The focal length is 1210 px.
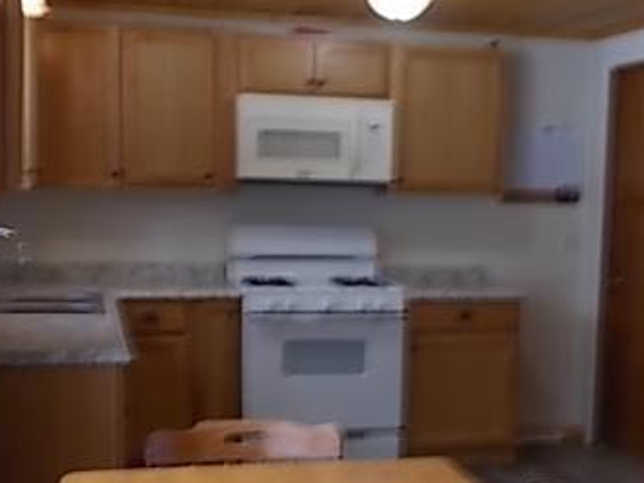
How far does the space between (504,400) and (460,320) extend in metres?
0.48

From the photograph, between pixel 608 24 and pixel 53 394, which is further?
pixel 608 24

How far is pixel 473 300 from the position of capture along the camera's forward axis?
5984mm

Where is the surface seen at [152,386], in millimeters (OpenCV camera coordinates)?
(-775, 668, 5617)

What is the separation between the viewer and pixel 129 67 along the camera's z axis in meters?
5.88

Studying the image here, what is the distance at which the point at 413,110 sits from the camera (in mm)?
6140

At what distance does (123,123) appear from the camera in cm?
588

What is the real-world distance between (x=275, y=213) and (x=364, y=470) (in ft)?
12.2

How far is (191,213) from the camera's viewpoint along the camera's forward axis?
6260 mm

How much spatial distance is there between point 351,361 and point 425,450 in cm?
65

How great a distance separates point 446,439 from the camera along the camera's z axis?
19.6 feet

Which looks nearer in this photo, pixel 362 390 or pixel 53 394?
pixel 53 394

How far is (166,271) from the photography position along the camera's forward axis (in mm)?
6211

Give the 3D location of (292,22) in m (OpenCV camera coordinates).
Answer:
(-0.14, -1.10, 6.25)

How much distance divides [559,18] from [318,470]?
3.83 m

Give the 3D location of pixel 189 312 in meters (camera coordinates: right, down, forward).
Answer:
(-0.61, 0.33, 5.68)

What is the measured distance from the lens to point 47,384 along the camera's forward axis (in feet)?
12.3

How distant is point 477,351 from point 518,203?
0.98 metres

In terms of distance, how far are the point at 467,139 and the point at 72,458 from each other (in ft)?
10.1

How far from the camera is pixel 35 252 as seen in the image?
6.09 meters
